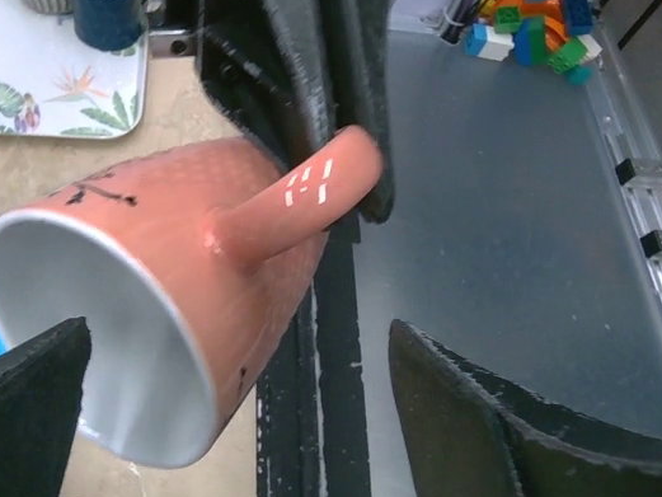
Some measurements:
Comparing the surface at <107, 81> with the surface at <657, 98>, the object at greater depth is the surface at <657, 98>.
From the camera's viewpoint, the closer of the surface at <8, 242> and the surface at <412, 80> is the surface at <8, 242>.
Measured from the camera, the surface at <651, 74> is 2.303 metres away.
